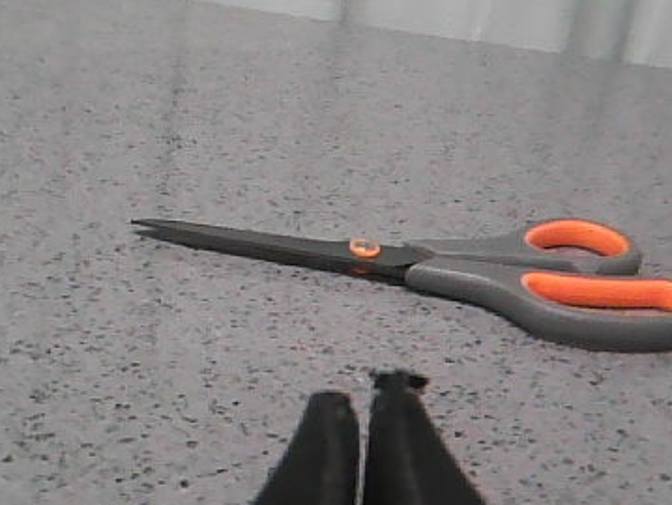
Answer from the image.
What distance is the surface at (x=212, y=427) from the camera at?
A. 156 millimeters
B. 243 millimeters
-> B
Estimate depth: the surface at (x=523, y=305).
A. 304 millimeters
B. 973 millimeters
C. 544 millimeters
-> A
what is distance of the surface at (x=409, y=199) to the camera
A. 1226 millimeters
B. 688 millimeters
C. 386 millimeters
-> C
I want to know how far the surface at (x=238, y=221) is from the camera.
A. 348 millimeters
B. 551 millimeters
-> A
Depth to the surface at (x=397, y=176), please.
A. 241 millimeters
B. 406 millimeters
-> B
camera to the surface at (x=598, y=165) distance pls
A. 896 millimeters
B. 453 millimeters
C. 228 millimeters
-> B
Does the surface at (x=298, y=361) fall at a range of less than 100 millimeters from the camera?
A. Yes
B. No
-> B
